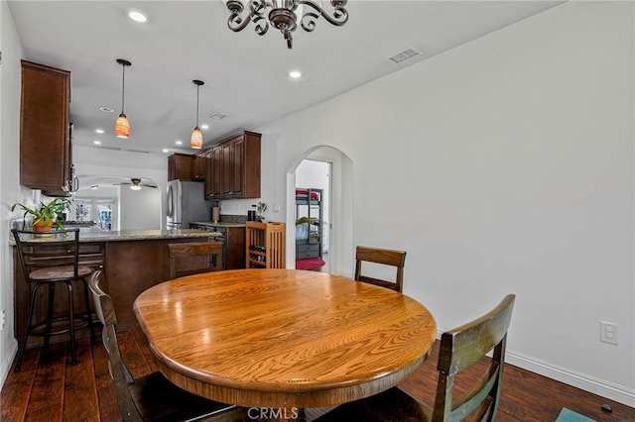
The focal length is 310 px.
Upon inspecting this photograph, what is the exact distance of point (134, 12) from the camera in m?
2.27

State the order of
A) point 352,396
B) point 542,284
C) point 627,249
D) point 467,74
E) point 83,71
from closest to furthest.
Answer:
1. point 352,396
2. point 627,249
3. point 542,284
4. point 467,74
5. point 83,71

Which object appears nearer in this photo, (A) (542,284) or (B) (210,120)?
(A) (542,284)

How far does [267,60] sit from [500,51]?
2038 mm

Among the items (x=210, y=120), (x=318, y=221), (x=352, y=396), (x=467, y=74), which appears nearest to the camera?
(x=352, y=396)

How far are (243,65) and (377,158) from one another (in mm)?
1694

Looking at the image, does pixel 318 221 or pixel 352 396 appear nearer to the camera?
pixel 352 396

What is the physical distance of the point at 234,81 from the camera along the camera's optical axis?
11.5 feet

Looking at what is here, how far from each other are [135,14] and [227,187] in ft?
11.6

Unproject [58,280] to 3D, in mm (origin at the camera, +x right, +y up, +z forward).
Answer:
(-1959, -528, 2332)

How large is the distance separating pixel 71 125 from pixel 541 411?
20.1 ft

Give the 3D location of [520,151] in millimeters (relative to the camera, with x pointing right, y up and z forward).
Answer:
(1560, 462, 2375)

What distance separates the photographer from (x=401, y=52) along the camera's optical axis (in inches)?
112

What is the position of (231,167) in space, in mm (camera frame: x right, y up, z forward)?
(-1541, 775, 5547)

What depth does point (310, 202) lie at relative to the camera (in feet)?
24.2

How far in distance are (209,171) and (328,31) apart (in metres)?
4.58

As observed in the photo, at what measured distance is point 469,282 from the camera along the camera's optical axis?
105 inches

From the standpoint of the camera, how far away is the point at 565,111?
2.17 meters

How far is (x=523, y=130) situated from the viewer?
2.36 meters

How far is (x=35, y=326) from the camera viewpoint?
238cm

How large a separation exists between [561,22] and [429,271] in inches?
85.4

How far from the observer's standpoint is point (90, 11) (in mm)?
2281

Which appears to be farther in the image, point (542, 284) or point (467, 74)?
point (467, 74)
